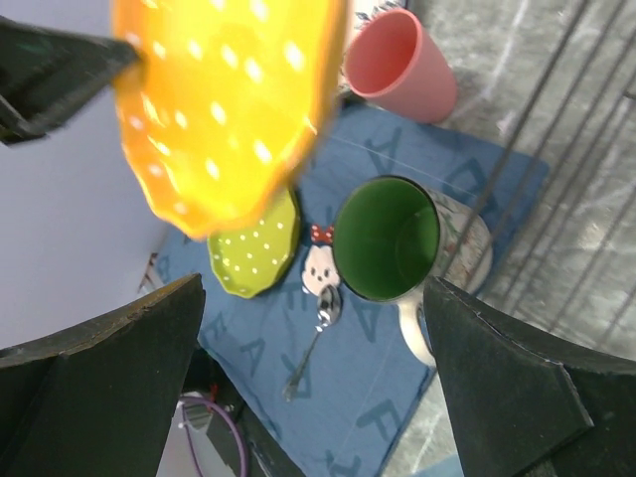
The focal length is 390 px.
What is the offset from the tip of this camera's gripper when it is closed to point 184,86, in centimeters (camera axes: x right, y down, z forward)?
(-7.5, -10.3, 7.1)

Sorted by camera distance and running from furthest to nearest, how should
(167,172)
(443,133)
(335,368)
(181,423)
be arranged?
(181,423) > (335,368) > (443,133) > (167,172)

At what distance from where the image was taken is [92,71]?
0.811ft

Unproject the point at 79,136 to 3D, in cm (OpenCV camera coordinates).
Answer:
(-39.2, -15.9, 61.5)

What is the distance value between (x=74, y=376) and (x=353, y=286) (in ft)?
0.84

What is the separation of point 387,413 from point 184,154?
12.75 inches

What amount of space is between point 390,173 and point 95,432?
0.39 m

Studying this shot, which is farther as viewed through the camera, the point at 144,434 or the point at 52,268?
the point at 52,268

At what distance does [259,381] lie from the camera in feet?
1.74

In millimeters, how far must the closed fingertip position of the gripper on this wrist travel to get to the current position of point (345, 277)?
179

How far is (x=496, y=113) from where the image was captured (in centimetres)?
37.0

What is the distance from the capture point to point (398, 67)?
0.39 metres

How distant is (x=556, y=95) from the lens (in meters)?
0.34

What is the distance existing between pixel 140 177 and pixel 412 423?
334 mm

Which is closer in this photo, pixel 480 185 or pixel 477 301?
pixel 477 301

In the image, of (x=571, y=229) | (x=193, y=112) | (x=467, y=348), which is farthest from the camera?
(x=571, y=229)

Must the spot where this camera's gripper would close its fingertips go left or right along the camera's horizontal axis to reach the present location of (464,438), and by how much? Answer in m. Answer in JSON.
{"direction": "right", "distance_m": 0.043}

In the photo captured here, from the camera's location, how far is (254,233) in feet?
1.88

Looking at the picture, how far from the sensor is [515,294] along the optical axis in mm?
339

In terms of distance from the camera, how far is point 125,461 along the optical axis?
93mm

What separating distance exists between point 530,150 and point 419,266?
14.6 cm

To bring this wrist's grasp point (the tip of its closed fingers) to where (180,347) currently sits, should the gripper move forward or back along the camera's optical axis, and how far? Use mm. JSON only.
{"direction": "back", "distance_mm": 24}

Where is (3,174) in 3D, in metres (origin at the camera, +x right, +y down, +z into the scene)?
(-0.480, -0.092, 0.575)

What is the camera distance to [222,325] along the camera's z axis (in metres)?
0.61

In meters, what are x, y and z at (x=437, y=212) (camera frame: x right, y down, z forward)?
(0.080, -0.017, 0.278)

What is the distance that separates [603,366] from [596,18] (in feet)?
1.24

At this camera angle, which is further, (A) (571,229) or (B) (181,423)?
(B) (181,423)
